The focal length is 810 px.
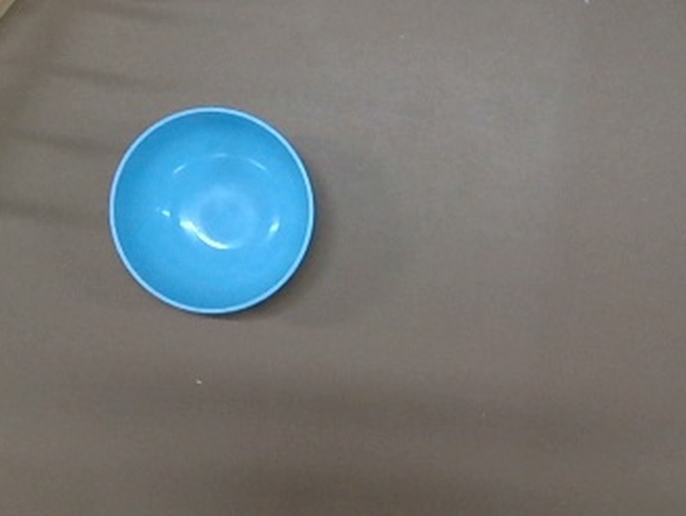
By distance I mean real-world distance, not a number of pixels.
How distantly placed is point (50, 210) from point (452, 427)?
1.084 feet

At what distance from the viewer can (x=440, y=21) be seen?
1.859 ft

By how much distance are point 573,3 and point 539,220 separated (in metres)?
0.155

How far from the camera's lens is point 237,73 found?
57.8 centimetres

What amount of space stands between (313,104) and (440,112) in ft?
0.296

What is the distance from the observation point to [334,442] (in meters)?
0.581

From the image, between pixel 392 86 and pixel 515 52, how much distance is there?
0.294 feet

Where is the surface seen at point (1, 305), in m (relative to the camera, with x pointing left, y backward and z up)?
(0.249, -0.595, -0.035)

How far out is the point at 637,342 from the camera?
22.22 inches

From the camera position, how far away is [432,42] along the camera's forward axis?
0.568 m

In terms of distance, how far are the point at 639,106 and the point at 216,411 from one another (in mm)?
373

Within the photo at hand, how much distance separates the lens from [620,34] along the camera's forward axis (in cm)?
55.8

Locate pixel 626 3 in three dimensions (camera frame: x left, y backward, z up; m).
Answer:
(-0.201, -0.557, 0.180)

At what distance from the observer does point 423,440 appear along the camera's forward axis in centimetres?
57.6

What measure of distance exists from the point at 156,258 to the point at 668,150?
36.6 centimetres

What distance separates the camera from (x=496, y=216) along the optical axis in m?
0.568

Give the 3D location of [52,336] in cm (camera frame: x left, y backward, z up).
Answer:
(21.1, -59.3, -5.7)

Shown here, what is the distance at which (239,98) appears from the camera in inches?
22.75
